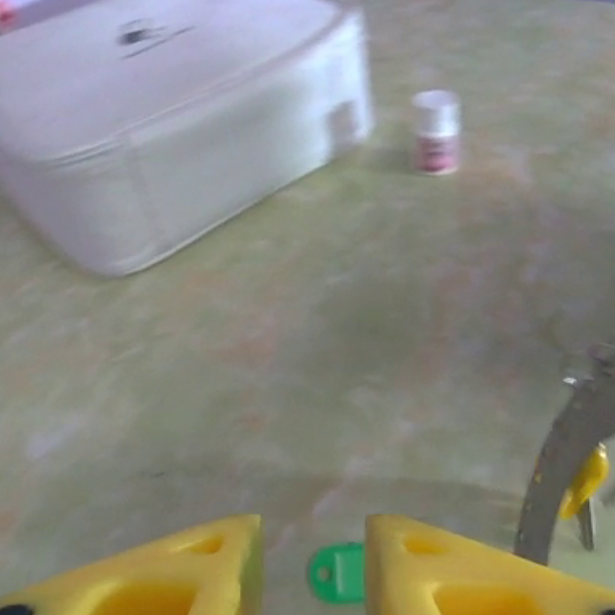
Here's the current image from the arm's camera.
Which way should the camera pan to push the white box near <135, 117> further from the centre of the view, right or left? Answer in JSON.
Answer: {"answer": "right"}
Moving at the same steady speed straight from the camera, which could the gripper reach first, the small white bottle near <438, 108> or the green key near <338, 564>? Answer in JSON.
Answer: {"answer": "the green key"}
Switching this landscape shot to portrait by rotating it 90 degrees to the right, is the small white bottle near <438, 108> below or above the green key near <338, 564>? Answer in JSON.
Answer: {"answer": "below"}
